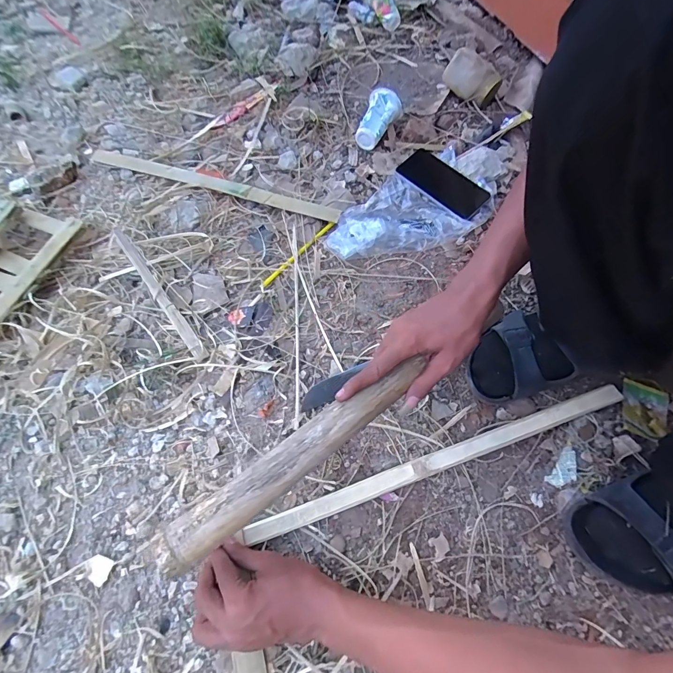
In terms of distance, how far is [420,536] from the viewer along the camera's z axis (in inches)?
15.69

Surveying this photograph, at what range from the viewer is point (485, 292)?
0.360 meters

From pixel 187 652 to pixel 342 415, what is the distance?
0.909 ft

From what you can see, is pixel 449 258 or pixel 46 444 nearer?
pixel 46 444

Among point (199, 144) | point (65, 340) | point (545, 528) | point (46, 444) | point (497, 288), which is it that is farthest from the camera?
point (199, 144)

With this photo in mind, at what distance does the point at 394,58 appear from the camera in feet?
2.827

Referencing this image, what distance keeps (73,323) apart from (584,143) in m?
0.602

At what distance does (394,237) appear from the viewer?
60.6cm

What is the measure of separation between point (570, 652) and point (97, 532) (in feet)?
1.485

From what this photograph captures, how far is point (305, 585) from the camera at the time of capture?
0.330 meters

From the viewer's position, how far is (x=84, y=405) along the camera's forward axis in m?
0.469

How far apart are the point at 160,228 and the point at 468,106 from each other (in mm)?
639

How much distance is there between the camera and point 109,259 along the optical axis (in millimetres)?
571

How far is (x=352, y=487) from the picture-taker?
41.9 cm

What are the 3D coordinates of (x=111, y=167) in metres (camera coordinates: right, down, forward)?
(-0.420, -0.314, 0.698)

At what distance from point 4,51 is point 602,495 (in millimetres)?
1479

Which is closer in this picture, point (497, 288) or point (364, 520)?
point (497, 288)

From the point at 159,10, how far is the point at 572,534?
4.785 feet

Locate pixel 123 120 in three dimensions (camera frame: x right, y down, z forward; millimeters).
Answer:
(-438, -443, 772)

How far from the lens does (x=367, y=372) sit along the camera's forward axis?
363 millimetres

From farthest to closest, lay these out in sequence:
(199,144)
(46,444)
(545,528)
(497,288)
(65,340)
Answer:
(199,144), (65,340), (46,444), (545,528), (497,288)

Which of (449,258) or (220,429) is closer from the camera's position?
(220,429)

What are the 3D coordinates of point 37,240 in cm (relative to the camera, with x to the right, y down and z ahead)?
(-48.6, -15.5, 60.9)
